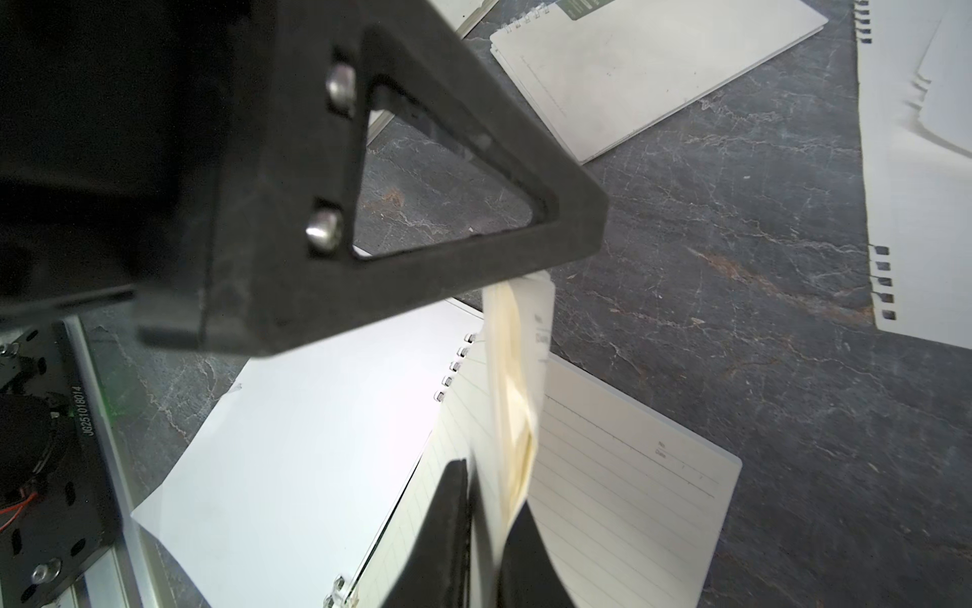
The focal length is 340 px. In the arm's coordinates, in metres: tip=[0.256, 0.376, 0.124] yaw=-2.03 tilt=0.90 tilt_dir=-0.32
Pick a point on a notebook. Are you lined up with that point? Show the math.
Notebook: at (609, 64)
Spot straight below the gripper: (480, 490)
Offset right in the picture: about 0.093 m
Offset up in the picture: about 0.293 m
Picture right, in the arm's axes = (cos(yaw), sin(yaw)) = (cos(-2.03), sin(-2.03)) = (-0.443, -0.896)
Picture up, in the arm's axes = (-sin(yaw), cos(yaw)) = (0.896, -0.443)
Move = offset right * picture right + offset up * picture up = 0.093 * (-0.443, -0.896) + 0.293 * (0.896, -0.443) = (0.221, -0.213) m
New position = tip + move = (0.256, 0.376) + (0.221, -0.213) = (0.477, 0.163) m
Distance to move = sqrt(0.221^2 + (-0.213)^2) = 0.307 m
Lined up (within 0.02 m)? 0.307 >= 0.02, so no
